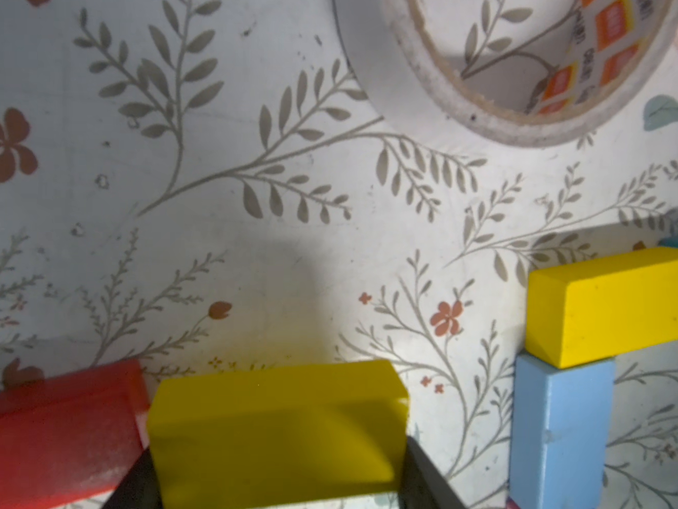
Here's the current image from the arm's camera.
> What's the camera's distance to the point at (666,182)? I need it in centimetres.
15 centimetres
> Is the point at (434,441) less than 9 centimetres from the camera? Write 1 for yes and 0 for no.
0
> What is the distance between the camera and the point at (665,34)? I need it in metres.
0.11 metres
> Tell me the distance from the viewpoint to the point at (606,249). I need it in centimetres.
15 centimetres
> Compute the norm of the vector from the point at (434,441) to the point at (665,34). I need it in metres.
0.13 metres
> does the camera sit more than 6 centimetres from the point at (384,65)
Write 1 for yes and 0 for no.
1
